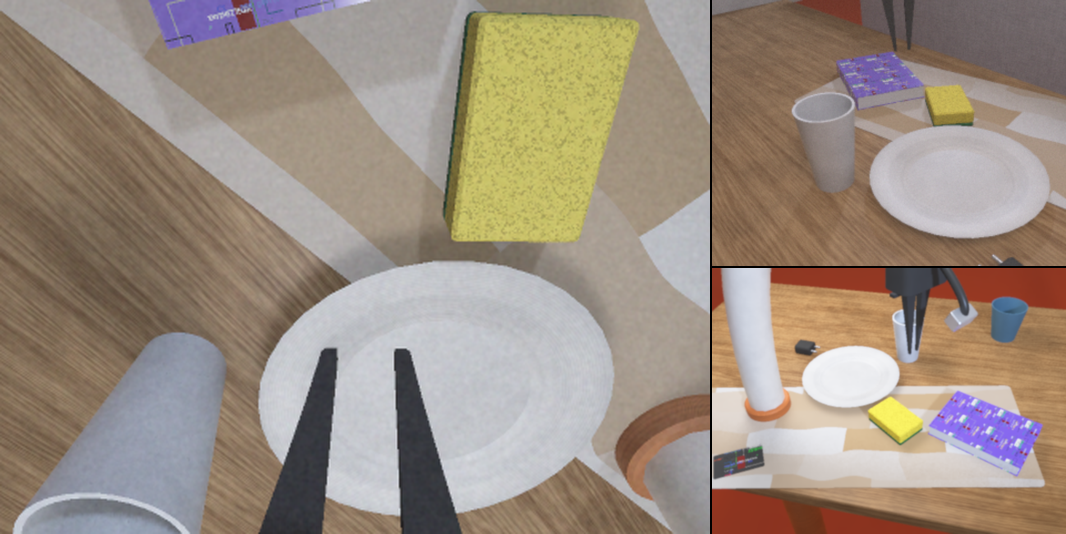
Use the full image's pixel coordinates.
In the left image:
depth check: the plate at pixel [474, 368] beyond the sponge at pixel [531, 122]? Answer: yes
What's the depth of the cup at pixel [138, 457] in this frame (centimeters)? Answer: 20.0
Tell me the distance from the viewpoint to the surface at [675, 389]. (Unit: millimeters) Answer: 306
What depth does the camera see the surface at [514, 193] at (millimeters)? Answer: 206
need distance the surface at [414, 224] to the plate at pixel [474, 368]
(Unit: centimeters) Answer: 10.3
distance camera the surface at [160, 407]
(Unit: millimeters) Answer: 226
